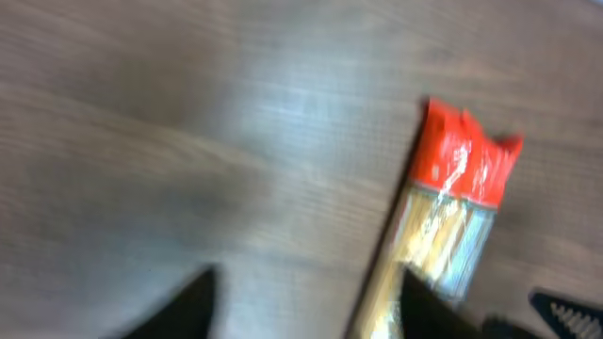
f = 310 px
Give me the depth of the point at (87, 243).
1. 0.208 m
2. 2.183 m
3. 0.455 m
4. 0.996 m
1

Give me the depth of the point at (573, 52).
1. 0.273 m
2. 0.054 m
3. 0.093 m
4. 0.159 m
1

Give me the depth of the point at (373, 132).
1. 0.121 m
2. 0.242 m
2

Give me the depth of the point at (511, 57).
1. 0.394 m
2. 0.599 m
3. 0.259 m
3

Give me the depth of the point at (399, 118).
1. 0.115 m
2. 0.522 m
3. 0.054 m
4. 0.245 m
4

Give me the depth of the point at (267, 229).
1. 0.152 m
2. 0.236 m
2

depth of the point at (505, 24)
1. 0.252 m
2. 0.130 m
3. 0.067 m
1

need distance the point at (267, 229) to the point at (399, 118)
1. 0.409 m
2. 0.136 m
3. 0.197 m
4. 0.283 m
2

